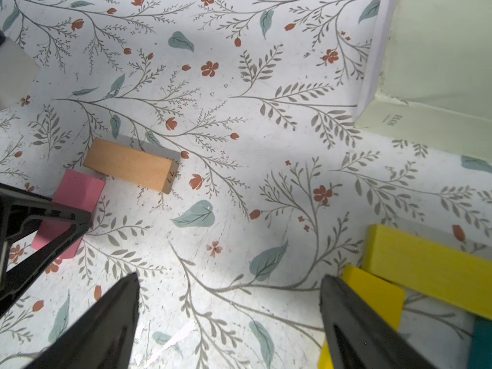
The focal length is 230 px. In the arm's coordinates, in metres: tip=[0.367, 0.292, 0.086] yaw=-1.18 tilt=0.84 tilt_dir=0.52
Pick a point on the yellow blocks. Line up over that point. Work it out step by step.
Yellow blocks: pixel (458, 277)
Where the gripper would land: (248, 275)
Error right in the image ≈ 0.122 m
Error up in the image ≈ 0.002 m
Image right, in the arm's axes = (cos(yaw), sin(yaw)) = (cos(-1.18), sin(-1.18)) = (0.381, -0.925)
Image up, in the arm's axes = (-sin(yaw), cos(yaw)) = (0.925, 0.381)
Move = error right × image right + error up × image up = 0.122 × (0.381, -0.925) + 0.002 × (0.925, 0.381) = (0.048, -0.112) m
New position = tip + move = (0.367, 0.292) + (0.048, -0.112) = (0.415, 0.180) m
Distance to move = √(0.048² + (-0.112)²) = 0.122 m
Already lined up (within 0.02 m)? 0.122 ≥ 0.02, so no
